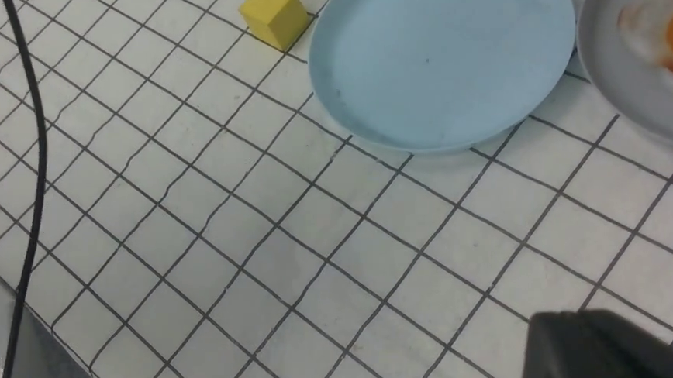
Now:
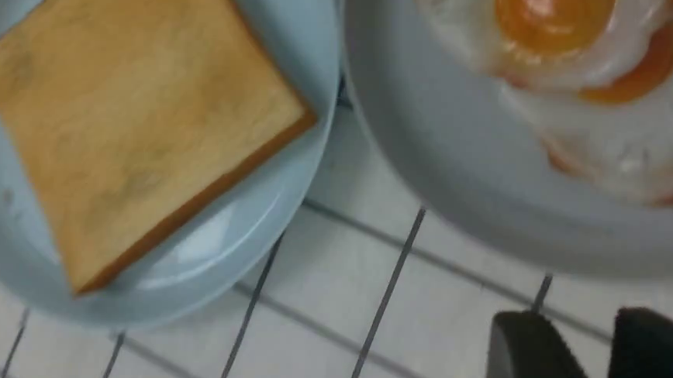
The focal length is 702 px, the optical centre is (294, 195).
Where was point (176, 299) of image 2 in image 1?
[447, 147]
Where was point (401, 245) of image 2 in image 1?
[591, 143]
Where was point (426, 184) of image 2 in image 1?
[616, 105]
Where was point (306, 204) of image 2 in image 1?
[532, 117]
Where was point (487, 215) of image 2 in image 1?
[649, 125]
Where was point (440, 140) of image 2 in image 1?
[624, 92]
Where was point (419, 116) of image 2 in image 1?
[613, 80]
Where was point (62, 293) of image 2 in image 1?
[371, 138]
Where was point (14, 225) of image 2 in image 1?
[341, 105]
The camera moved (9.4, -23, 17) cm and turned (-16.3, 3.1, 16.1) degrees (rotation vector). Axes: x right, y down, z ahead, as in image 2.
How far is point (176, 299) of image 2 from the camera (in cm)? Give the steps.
Same point in image 1: (447, 147)
Lens distortion: small
Corrected for the turn = (447, 147) rotated by (16.3, -3.1, -16.1) degrees = (368, -98)
Parallax in y = -98 - 299 = -397 px
Pixels from centre = -98 - 195 = -293 px
Depth = (focal length * move down - pixels from centre * move ahead) / parallax = (702 * (-23) - (-293) * 17) / (-397) = (-16146 - (-4981)) / (-397) = -11165 / (-397) = 28.1 cm
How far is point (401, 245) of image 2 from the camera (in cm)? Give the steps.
Same point in image 1: (591, 143)
Lens distortion: small
Corrected for the turn = (591, 143) rotated by (16.3, -3.1, -16.1) degrees = (513, -145)
Parallax in y = -145 - 245 = -390 px
Pixels from centre = -145 - 195 = -340 px
Depth = (focal length * move down - pixels from centre * move ahead) / parallax = (702 * (-23) - (-340) * 17) / (-390) = (-16146 - (-5780)) / (-390) = -10366 / (-390) = 26.6 cm
